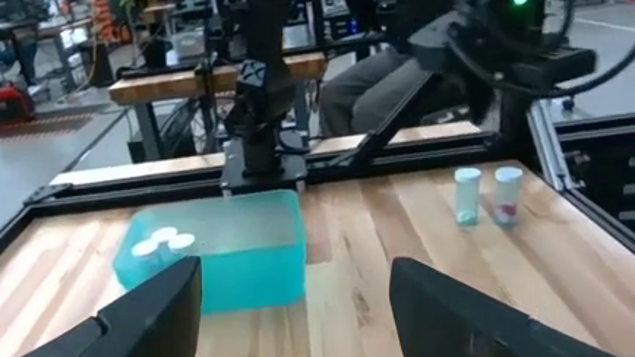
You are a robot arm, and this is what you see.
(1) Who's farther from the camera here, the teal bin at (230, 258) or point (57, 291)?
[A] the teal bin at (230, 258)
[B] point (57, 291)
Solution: [B]
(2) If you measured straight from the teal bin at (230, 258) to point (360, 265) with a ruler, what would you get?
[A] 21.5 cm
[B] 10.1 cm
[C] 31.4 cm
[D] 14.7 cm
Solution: [D]
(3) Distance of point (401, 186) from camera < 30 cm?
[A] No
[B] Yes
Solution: [A]
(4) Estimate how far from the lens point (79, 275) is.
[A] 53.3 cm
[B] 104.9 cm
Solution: [A]
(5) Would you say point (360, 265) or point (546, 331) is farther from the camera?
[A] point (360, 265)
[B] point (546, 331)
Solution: [A]
